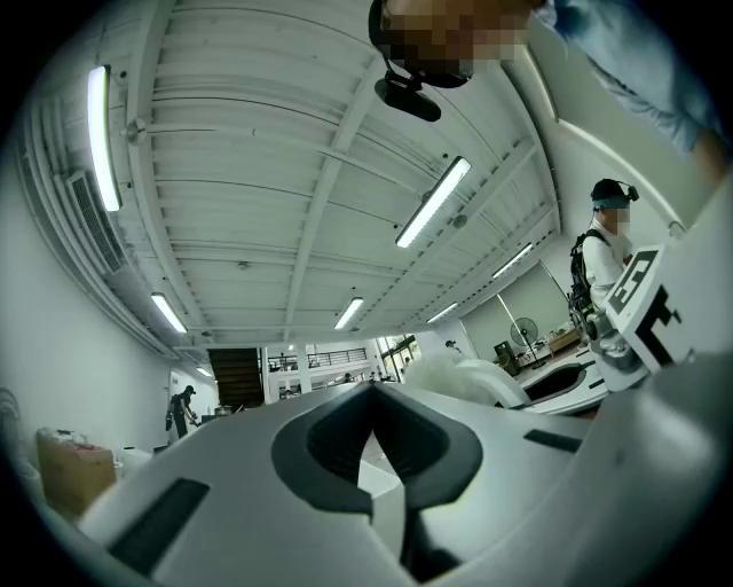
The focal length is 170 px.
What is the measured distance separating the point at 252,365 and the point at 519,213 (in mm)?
7007

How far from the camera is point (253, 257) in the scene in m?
1.922

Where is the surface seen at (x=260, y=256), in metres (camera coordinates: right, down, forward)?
(-1.364, -0.495, 1.947)

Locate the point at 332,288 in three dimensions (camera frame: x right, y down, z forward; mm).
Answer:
(-636, -125, 2995)

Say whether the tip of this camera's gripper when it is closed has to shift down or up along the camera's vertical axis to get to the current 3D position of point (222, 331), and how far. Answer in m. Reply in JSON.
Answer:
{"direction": "down", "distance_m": 0.763}

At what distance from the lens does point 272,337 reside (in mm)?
3836

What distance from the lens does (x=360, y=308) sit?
396.3cm

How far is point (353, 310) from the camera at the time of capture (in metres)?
3.137

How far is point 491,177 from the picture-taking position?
5.694 feet

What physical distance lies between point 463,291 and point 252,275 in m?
5.189

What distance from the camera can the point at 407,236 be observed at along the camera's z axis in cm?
194.3

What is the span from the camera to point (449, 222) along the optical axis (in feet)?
7.700

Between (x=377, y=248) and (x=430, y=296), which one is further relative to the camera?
(x=430, y=296)

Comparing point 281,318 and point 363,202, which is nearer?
point 363,202

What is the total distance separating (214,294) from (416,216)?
3070mm

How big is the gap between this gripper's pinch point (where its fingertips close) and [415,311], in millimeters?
5187

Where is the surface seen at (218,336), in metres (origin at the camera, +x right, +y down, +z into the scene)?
(-3.395, 0.925, 3.122)

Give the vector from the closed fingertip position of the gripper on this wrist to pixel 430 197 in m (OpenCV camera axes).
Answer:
(0.613, -1.048, 1.460)

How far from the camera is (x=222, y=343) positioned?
3117 mm

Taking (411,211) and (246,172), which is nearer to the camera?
(246,172)

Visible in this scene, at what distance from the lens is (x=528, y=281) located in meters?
4.194

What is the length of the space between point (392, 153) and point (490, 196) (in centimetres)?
145.3

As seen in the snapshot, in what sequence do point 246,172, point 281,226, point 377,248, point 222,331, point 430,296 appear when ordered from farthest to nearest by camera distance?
point 430,296, point 222,331, point 377,248, point 281,226, point 246,172

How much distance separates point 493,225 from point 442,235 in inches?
45.02

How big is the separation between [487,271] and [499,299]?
1655mm

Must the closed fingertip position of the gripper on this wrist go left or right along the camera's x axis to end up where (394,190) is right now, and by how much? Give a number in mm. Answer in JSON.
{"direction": "right", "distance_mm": 275}

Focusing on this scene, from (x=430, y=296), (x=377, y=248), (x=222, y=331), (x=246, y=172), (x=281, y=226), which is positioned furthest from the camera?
(x=430, y=296)
